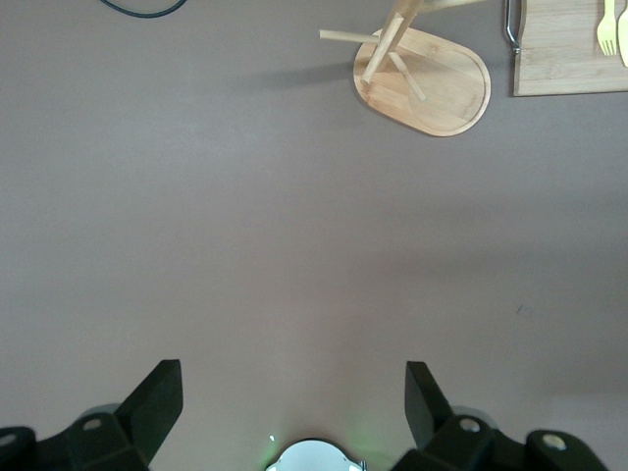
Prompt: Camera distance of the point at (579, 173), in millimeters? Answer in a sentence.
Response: The point at (579, 173) is at a depth of 619 mm.

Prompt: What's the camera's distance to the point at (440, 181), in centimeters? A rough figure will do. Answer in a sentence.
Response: The camera is separated from the point at (440, 181) by 63 cm.

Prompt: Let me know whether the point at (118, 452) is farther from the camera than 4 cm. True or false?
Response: True

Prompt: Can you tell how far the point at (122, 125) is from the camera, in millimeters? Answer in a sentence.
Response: The z-distance from the camera to the point at (122, 125) is 625 mm.

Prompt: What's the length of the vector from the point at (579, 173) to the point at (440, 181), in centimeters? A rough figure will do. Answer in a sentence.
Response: As the crow flies, the point at (579, 173) to the point at (440, 181) is 23 cm.

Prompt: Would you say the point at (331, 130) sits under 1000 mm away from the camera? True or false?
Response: True

